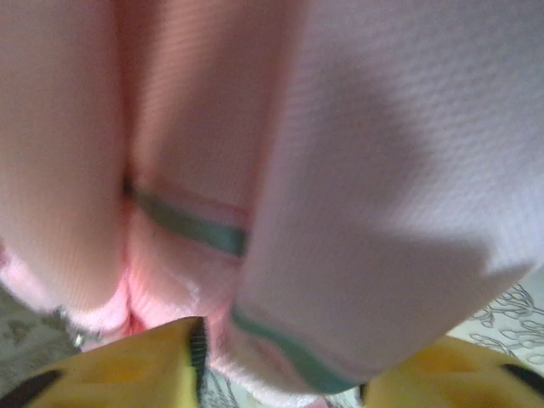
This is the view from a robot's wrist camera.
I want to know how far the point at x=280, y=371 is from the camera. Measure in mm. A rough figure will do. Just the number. 81
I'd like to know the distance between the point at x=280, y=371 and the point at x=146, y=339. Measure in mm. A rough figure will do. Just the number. 33
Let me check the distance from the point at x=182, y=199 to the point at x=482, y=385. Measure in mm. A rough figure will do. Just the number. 73
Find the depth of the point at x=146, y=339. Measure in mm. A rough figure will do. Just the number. 76
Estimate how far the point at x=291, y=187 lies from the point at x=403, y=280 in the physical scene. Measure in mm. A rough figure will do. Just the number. 27
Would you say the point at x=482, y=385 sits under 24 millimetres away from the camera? No.
